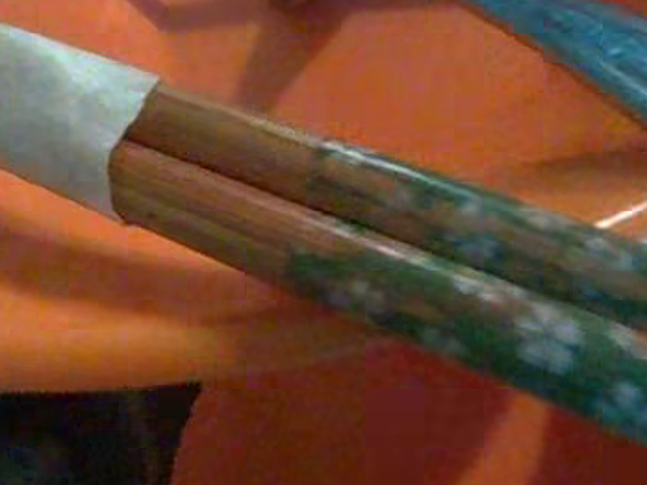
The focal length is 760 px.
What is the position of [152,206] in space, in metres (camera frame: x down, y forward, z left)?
(-0.003, 0.062, 0.014)

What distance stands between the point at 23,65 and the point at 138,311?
0.024 m

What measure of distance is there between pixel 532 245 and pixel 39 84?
0.145 feet

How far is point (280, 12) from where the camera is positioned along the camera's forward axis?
138 mm

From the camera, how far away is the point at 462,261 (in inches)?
2.16

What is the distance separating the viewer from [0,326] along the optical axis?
6.5 centimetres

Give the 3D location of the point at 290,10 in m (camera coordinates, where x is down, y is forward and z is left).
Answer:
(-0.043, 0.138, 0.006)

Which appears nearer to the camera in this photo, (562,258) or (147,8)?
(562,258)

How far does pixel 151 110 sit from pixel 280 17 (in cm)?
8.1

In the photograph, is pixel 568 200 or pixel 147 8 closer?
pixel 568 200

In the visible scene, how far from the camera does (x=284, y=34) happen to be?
136 millimetres

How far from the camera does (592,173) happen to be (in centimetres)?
6.2

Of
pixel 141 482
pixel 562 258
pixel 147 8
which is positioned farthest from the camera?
pixel 147 8

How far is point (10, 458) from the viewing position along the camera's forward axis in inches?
2.44

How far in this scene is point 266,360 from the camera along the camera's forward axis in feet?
0.203

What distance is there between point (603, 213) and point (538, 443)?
0.141ft

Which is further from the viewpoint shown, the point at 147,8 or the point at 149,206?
the point at 147,8

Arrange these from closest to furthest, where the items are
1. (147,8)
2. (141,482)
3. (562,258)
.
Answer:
(562,258) < (141,482) < (147,8)

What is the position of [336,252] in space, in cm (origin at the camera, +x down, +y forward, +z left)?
(0.1, 5.6, -0.1)

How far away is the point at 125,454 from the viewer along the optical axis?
72 mm

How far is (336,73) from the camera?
0.128 metres

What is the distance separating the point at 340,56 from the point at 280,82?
1.1cm
